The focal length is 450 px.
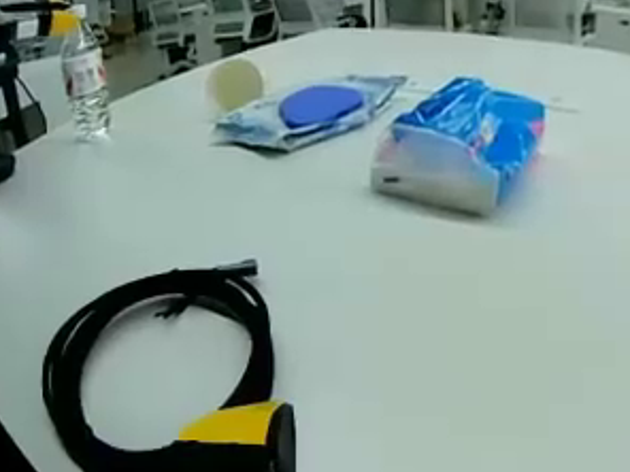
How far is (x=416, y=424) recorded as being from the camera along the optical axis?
0.560 feet

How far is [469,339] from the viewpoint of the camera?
20.4 cm

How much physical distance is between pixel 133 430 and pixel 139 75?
4.828 m

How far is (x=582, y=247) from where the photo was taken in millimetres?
248

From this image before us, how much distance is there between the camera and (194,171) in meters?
0.427

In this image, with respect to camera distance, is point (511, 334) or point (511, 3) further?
point (511, 3)

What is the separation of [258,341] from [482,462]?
11.2 centimetres

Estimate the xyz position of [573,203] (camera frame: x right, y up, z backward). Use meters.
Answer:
(0.191, 0.024, -0.294)

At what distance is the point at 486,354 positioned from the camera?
0.639ft

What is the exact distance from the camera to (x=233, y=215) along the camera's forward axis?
342mm

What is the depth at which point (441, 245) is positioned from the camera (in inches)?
10.82

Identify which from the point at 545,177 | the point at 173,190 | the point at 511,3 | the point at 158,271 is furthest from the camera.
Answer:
the point at 511,3

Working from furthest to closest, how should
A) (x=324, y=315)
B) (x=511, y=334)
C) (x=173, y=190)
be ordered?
(x=173, y=190) > (x=324, y=315) > (x=511, y=334)

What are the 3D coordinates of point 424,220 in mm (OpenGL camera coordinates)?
(75, 11, -302)

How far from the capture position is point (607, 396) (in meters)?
0.156

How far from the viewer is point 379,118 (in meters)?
0.496

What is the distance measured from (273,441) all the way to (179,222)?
274mm

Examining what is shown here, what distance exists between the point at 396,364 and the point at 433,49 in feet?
2.737

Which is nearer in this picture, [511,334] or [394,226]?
[511,334]

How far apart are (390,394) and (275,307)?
3.37 inches

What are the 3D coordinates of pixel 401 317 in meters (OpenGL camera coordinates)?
(0.043, -0.042, -0.225)

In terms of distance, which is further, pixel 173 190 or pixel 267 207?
pixel 173 190

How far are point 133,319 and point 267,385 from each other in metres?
0.106
